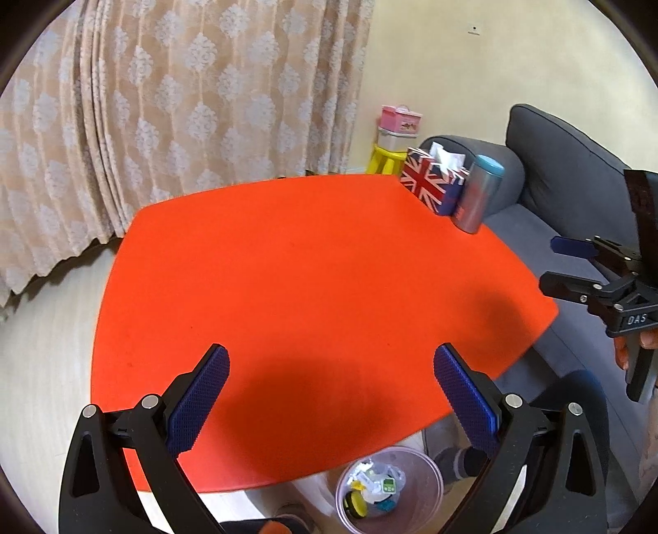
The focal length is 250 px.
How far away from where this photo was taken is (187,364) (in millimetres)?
222

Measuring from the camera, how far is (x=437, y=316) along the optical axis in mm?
305

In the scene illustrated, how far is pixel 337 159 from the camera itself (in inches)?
53.36

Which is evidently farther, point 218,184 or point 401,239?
point 218,184

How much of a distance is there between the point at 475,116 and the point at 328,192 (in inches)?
50.62

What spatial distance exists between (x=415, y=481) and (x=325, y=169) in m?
1.459

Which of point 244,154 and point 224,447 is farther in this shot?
point 244,154

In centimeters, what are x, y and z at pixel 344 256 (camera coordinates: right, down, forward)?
(1.8, -3.2, 36.8)

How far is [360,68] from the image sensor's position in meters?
0.972

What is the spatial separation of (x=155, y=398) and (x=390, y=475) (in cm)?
63.2

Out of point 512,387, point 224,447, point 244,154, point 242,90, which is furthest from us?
point 244,154

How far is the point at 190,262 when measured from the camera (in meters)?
0.324

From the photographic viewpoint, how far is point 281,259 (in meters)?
0.348

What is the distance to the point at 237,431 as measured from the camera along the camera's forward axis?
0.610 ft

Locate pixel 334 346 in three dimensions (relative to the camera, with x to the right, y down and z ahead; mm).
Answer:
(3, 73, 263)

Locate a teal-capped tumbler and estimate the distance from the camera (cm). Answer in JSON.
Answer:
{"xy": [481, 192], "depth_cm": 40.5}

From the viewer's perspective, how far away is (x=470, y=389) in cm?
7.5

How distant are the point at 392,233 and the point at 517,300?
0.830 feet
